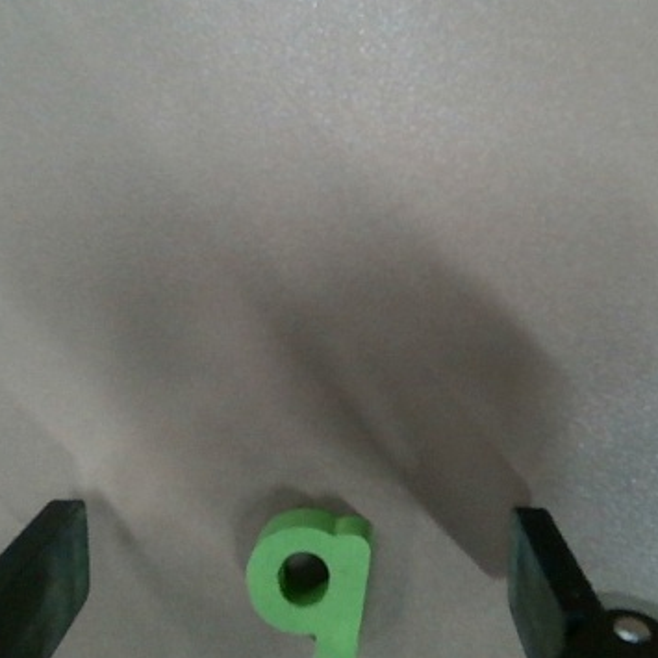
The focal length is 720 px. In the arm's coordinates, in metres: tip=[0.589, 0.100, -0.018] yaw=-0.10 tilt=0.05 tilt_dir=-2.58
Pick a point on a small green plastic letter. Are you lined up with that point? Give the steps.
Small green plastic letter: pixel (312, 553)
Where the gripper would land: (299, 540)
Offset right in the image ≈ 0.004 m
Offset up in the image ≈ 0.004 m
Image right, in the arm's axes = (cos(yaw), sin(yaw)) = (cos(-0.10), sin(-0.10)) = (0.995, -0.100)
Image up, in the arm's axes = (-sin(yaw), cos(yaw)) = (0.100, 0.995)
Move = offset right × image right + offset up × image up = 0.004 × (0.995, -0.100) + 0.004 × (0.100, 0.995) = (0.004, 0.004) m
New position = tip + move = (0.589, 0.100) + (0.004, 0.004) = (0.593, 0.104) m
Distance to move = √(0.004² + 0.004²) = 0.006 m
Lined up (within 0.02 m)? 0.006 < 0.02, so yes
